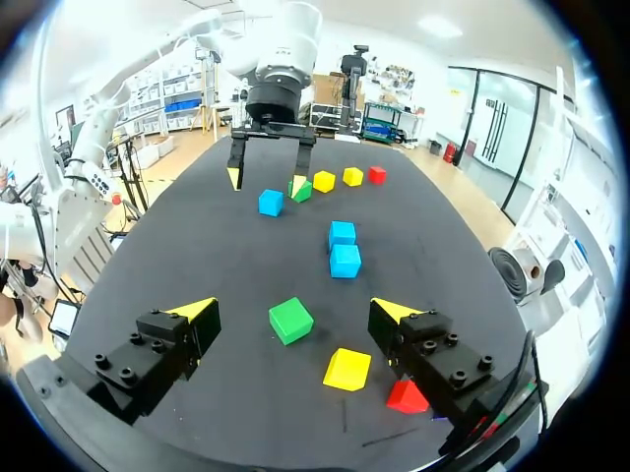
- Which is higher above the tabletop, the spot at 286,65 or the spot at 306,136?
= spot at 286,65
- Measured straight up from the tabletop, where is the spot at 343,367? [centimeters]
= 3.2
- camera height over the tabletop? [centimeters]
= 20.2
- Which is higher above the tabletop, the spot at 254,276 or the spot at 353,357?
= spot at 353,357
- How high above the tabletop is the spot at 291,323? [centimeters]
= 3.1
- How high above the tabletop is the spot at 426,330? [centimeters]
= 13.9
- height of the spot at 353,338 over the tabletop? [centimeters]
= 0.0
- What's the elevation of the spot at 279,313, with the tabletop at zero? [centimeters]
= 3.1
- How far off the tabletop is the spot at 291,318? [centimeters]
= 3.1
